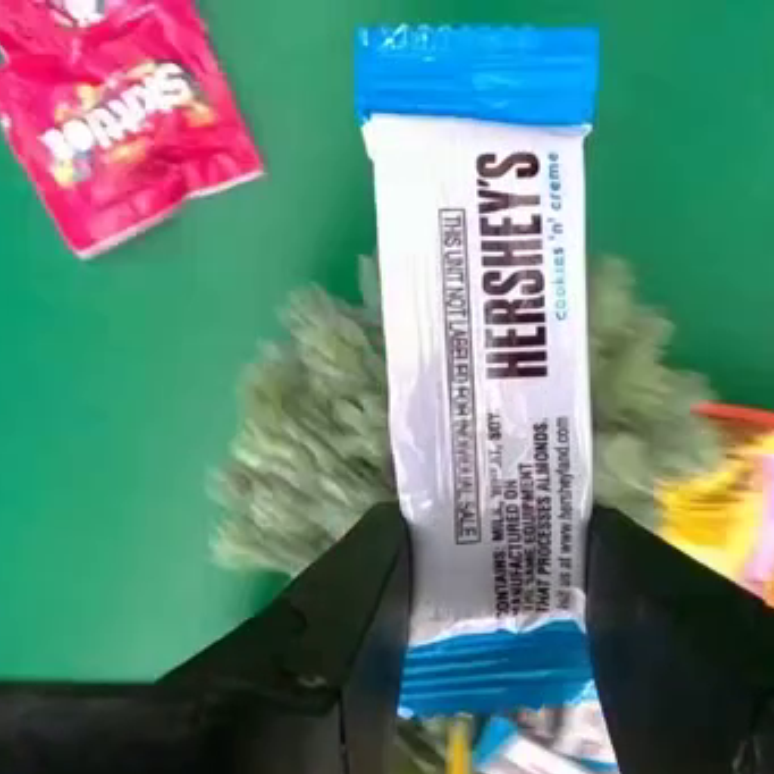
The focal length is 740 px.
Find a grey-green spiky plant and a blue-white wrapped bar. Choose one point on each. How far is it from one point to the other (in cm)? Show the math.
Grey-green spiky plant: pixel (298, 443), depth ≈ 20.4 cm
Blue-white wrapped bar: pixel (484, 366), depth ≈ 9.8 cm
Difference in the image plane ≈ 4.3 cm
Depth difference = 20.4 - 9.8 = 10.6 cm
Straight-line distance = sqrt(difference in the image plane^2 + depth difference^2) = sqrt(4.3^2 + 10.6^2) = 11.4 cm
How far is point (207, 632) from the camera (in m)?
0.349
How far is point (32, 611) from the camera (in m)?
0.340
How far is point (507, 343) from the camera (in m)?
0.097
